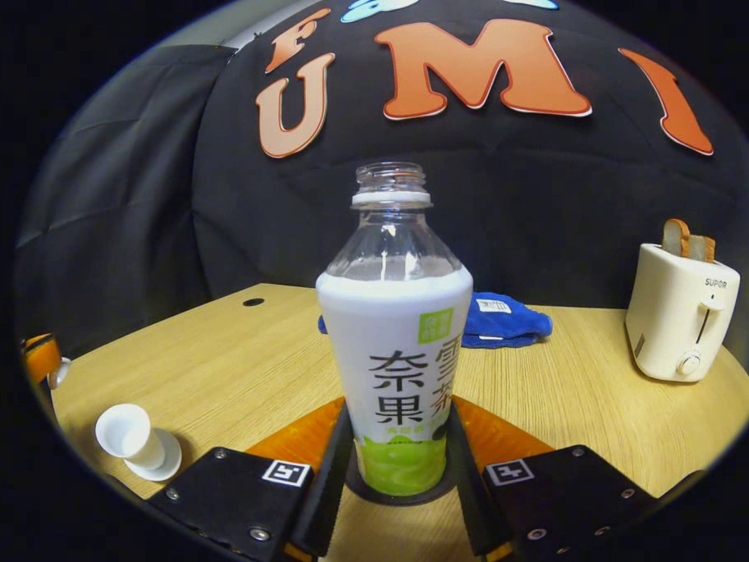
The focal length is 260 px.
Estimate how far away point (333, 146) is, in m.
0.399
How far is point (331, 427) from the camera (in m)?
0.105
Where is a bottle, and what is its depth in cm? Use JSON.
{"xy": [392, 285], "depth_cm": 7.6}
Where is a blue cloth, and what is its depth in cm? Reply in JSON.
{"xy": [502, 320], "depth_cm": 31.3}
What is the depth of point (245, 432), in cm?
17.5
